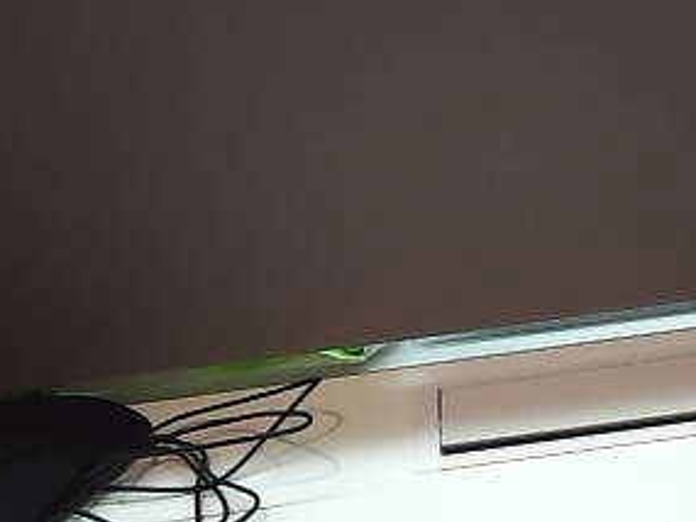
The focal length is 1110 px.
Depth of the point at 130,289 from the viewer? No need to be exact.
It's about 0.70m away.
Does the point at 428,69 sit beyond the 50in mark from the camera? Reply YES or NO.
NO.
